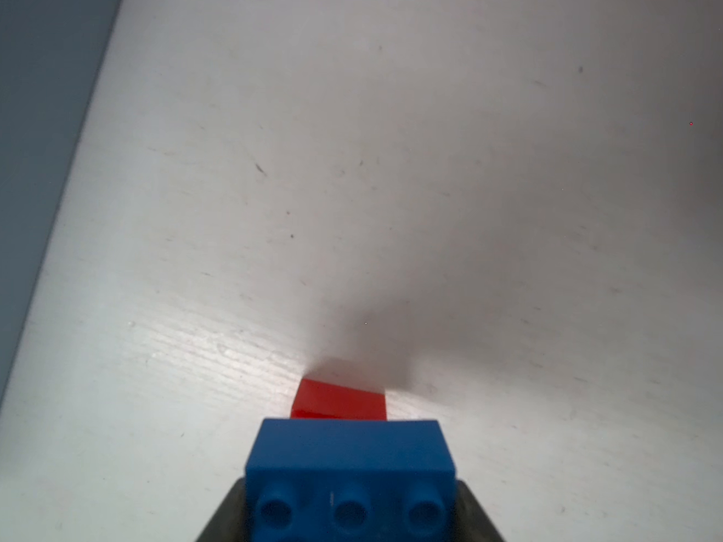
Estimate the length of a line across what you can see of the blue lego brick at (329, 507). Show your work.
Physical size ≈ 4.4 cm
Opposite edges: (247, 506), (453, 509)
Apparent size = √((453 − 247)² + (509 − 506)²) = 206 px
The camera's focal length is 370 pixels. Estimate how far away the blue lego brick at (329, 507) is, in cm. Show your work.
Distance from the camera = focal length × physical size ÷ apparent size = 370 × 4.4 ÷ 206 = 7.9 cm
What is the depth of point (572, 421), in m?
0.135
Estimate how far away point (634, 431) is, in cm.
13.5
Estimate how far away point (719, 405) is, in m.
0.131
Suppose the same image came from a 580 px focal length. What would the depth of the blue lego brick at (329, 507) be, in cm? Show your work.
Distance from the camera = focal length × physical size ÷ apparent size = 580 × 4.4 ÷ 206 = 12.4 cm
